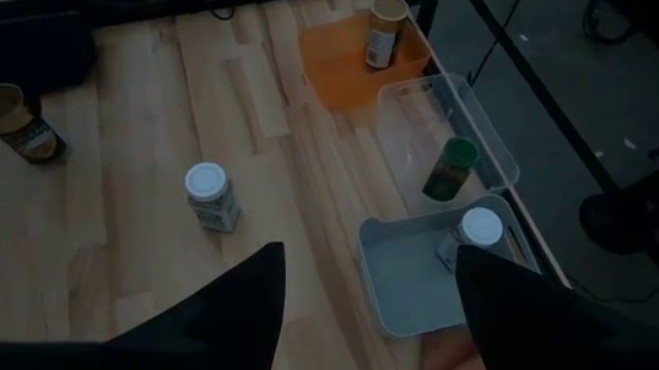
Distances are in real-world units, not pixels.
direct distance the point at 482,49–the point at 106,48:
1.71 meters
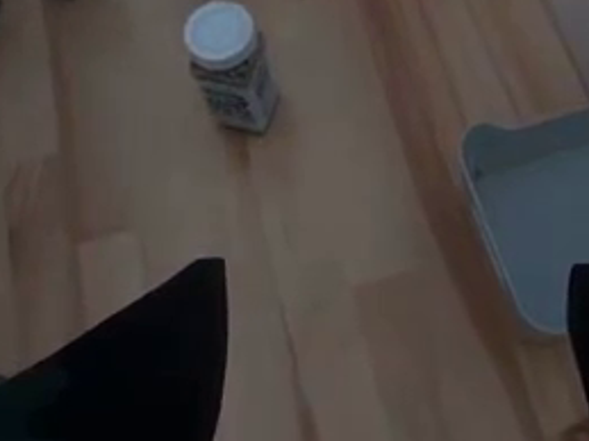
direct distance the point at 462,151–the point at 62,182:
0.30 meters
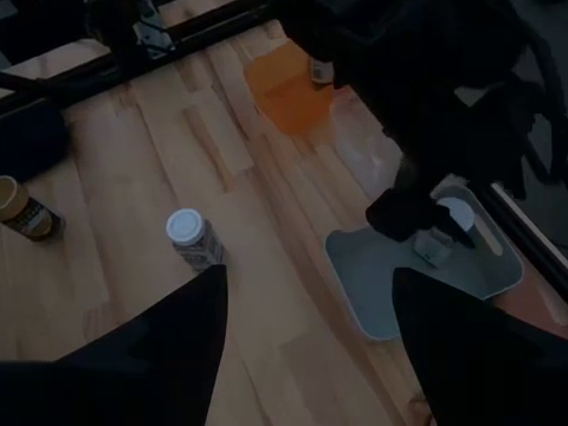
direct distance the point at 278,376–the point at 550,296:
0.35 meters
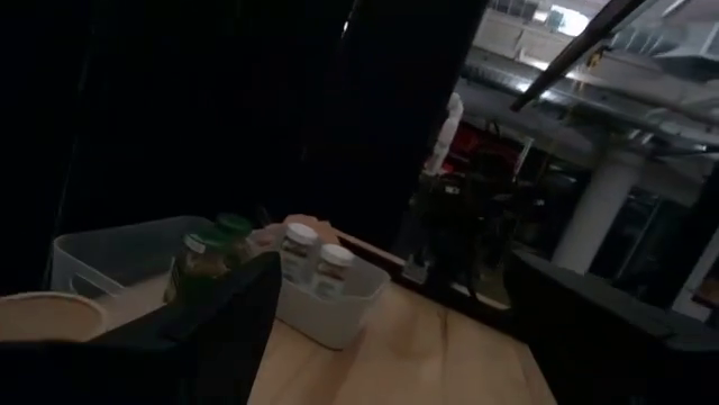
direct distance the point at 367,54–the point at 500,28:
3.16 meters
